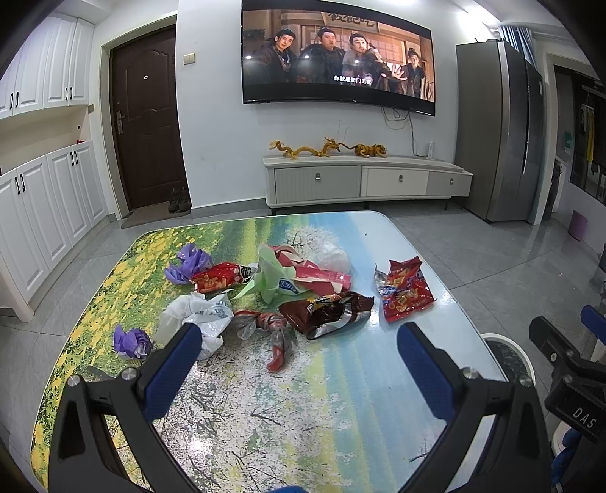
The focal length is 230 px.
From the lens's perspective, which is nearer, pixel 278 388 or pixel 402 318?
pixel 278 388

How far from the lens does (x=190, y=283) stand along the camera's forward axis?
0.323m

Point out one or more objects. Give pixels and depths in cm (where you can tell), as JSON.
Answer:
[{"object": "twisted red-and-clear wrapper", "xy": [277, 338]}, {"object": "dark brown foil snack wrapper", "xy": [326, 309], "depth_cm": 24.5}, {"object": "crumpled white plastic bag", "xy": [201, 315], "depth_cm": 20.9}, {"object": "pale green plastic bag", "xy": [271, 277], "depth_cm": 26.3}]

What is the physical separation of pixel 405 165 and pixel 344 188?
50.4cm

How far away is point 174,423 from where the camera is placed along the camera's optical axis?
0.149m

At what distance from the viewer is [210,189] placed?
1.635m

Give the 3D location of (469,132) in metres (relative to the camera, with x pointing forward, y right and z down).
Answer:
(1.495, 1.569, -1.139)

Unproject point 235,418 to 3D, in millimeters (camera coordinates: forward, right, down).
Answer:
(163, -56, 143)

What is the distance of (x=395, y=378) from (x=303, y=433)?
10.2cm

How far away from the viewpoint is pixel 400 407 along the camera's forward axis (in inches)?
6.44

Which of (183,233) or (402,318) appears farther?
(183,233)

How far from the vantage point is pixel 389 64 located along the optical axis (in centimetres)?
121.6

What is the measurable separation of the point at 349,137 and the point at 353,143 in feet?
0.221

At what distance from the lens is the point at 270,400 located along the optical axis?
0.180 metres

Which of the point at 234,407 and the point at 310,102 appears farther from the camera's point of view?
the point at 310,102

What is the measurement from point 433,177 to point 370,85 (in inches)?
34.20

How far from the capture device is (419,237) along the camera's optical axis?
1.357 metres

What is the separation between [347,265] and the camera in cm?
30.9
